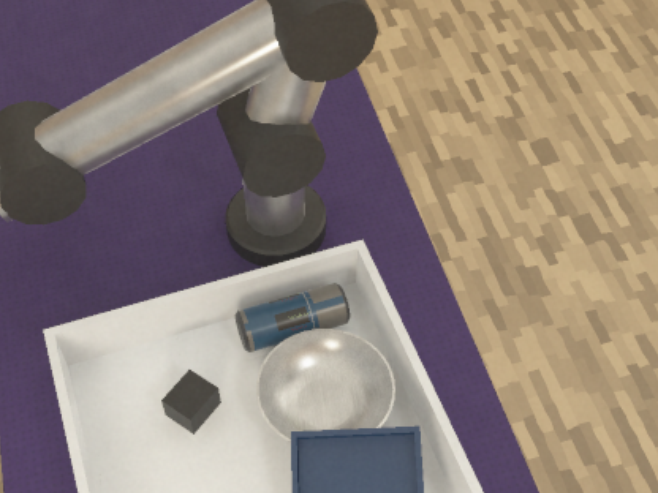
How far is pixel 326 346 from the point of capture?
1154mm

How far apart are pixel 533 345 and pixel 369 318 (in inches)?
36.74

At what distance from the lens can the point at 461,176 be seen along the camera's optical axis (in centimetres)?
233.9

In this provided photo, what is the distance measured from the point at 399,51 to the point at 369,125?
4.102 ft

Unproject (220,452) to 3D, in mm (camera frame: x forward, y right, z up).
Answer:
(1093, -125, -238)

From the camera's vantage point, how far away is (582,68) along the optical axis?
256.6 cm

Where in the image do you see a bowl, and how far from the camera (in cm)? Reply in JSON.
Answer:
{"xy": [325, 383], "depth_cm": 114.5}

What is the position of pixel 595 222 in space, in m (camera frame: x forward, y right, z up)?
(2.253, 0.613, 0.055)

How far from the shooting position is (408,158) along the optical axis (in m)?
2.374

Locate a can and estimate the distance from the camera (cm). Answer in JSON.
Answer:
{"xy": [291, 316], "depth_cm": 114.9}

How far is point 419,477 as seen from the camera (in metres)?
1.012

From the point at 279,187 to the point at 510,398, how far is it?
1.006 metres

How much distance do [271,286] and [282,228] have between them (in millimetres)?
91

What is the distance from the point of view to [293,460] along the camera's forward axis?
40.61 inches

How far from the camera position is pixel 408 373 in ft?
3.633

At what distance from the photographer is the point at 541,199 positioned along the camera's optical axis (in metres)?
2.294

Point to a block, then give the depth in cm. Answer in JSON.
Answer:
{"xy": [192, 402], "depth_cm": 109.2}
